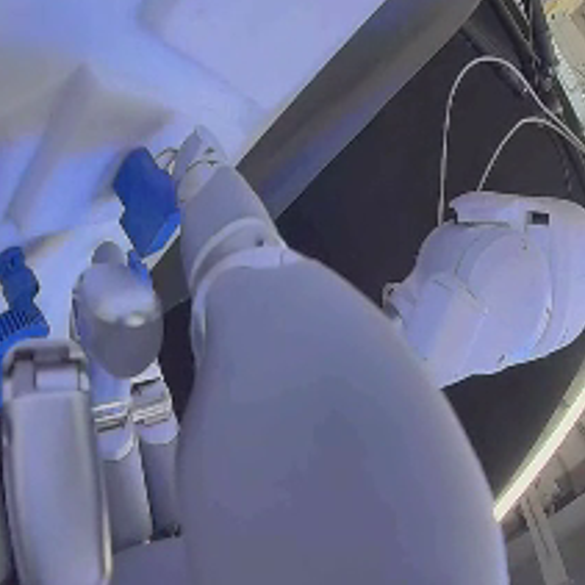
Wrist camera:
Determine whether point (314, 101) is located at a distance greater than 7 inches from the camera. yes
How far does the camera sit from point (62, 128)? 3.4 inches
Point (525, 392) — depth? 46.3 inches
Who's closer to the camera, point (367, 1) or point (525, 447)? point (367, 1)
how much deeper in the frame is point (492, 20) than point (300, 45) 17.2 inches
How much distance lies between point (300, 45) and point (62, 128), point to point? 4.6 inches
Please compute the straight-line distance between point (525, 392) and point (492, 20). 38.6 inches
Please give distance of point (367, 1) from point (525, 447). 55.3 inches
